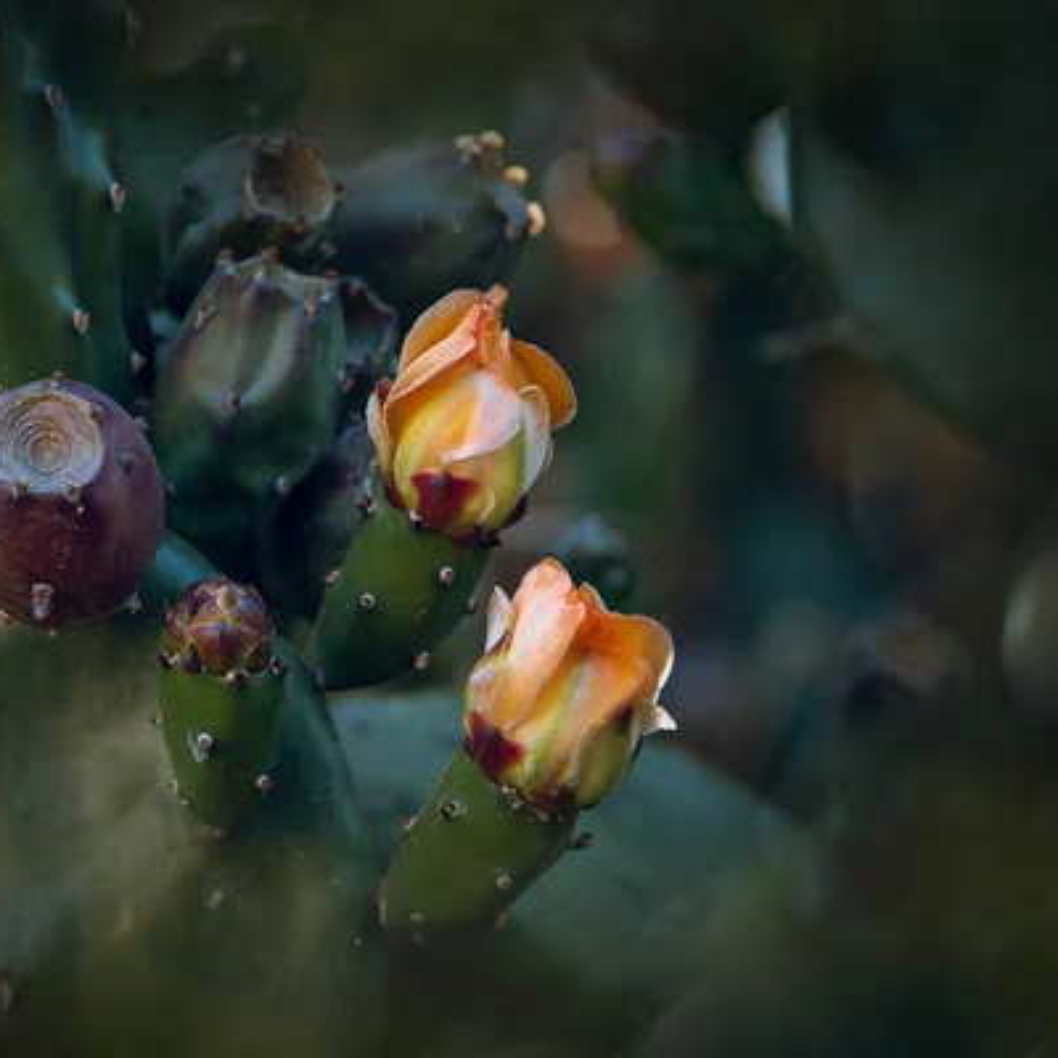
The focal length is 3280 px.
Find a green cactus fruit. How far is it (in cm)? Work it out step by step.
Location: (247, 398)
Edges: (202, 548), (286, 268)
Span in pixels = √((286 − 202)² + (548 − 268)²) = 292 px
Actual span ≈ 6.6 cm
Depth = focal length × actual span / span in pixels = 3280 × 6.6 / 292 = 74.1 cm
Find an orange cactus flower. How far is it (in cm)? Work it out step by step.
Location: (466, 416)
Edges: (450, 535), (485, 292)
Span in pixels = √((485 − 450)² + (535 − 292)²) = 246 px
Actual span ≈ 5.0 cm
Depth = focal length × actual span / span in pixels = 3280 × 5.0 / 246 = 66.7 cm
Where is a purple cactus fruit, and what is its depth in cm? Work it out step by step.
Location: (56, 503)
Edges: (46, 379), (64, 622)
Span in pixels = √((64 − 46)² + (622 − 379)²) = 244 px
Actual span ≈ 5.0 cm
Depth = focal length × actual span / span in pixels = 3280 × 5.0 / 244 = 67.2 cm
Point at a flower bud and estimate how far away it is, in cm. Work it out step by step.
Location: (564, 691)
Edges: (546, 810), (583, 585)
Span in pixels = √((583 − 546)² + (810 − 585)²) = 228 px
Actual span ≈ 4.6 cm
Depth = focal length × actual span / span in pixels = 3280 × 4.6 / 228 = 66.2 cm
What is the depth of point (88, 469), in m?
0.67
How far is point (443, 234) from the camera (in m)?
0.80
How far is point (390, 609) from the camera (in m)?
0.72
